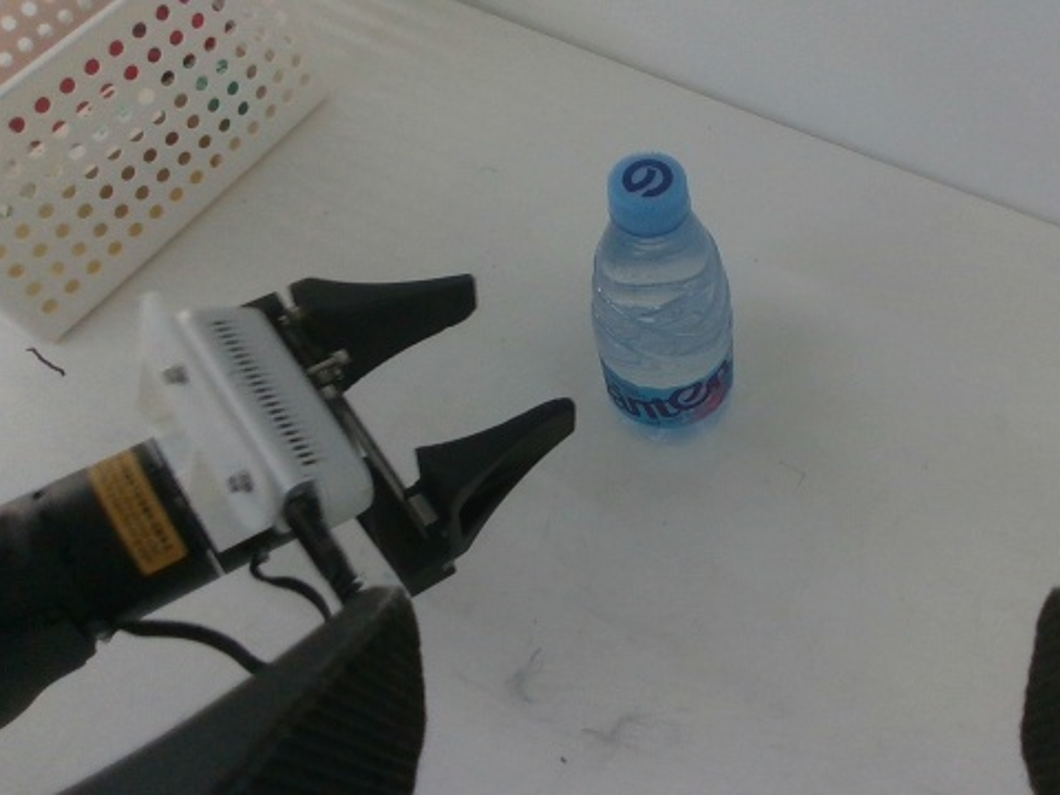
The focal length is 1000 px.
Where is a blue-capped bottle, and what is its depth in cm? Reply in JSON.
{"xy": [663, 299], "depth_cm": 40.6}
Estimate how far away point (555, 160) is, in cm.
61.3
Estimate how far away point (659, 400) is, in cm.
46.4
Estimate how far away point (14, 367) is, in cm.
55.5
